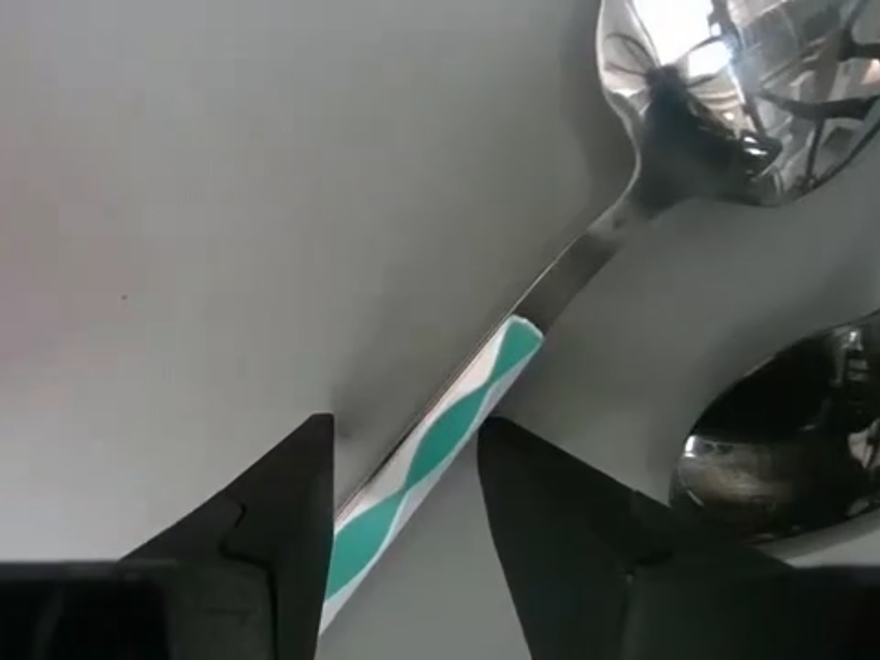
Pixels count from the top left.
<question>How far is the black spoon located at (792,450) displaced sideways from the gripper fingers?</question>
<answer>It comes to 0.054 m to the right.</answer>
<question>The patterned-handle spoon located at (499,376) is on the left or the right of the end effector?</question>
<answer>Right!</answer>
